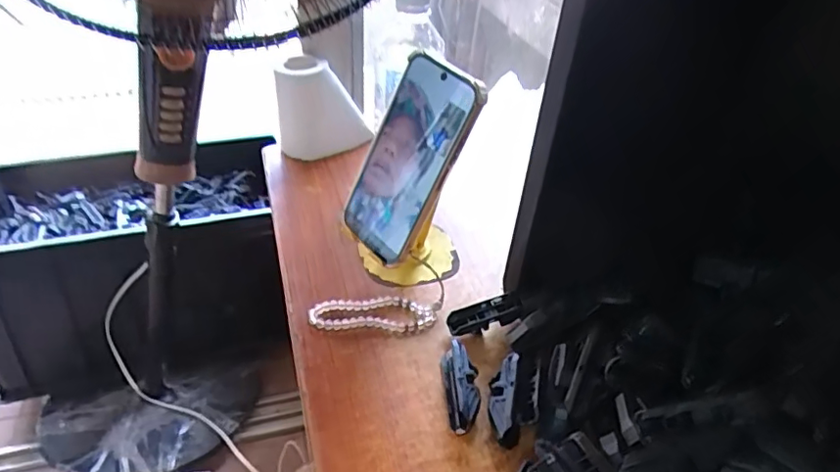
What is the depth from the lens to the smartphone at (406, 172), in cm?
46.2
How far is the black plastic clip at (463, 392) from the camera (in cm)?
41.4
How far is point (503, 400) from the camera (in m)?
0.396
